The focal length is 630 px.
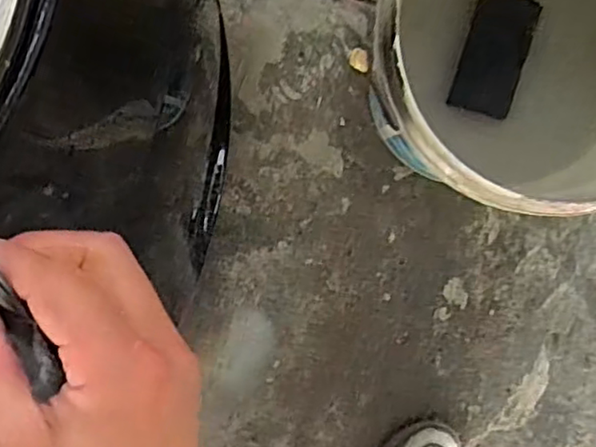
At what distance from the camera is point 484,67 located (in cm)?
71.8

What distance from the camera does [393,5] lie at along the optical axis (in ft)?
1.748

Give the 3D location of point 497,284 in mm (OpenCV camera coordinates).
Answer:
(279, 86, 906)

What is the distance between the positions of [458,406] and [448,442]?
0.194 ft

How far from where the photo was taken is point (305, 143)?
35.42 inches

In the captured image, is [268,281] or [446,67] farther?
[268,281]

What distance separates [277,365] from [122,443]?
754mm

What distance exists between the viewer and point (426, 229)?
2.940 feet

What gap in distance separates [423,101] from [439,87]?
0.96 inches

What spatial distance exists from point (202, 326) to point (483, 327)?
40.5 cm

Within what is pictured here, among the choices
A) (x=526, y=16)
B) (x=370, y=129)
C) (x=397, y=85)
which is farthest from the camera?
(x=370, y=129)

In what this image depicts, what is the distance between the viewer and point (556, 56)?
2.387ft

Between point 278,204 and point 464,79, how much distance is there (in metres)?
0.311

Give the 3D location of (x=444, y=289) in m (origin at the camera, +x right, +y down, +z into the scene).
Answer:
(0.207, 0.095, 0.909)

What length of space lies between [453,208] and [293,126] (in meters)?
0.250

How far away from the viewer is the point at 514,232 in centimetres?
89.4

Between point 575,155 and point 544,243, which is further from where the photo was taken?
point 544,243

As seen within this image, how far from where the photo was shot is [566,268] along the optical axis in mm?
906

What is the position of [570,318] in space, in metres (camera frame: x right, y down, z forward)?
(0.384, 0.135, 0.915)

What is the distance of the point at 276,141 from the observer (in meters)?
0.899

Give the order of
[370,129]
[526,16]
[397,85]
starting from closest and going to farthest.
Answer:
[397,85]
[526,16]
[370,129]

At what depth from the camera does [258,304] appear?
916mm

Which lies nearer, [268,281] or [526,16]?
[526,16]
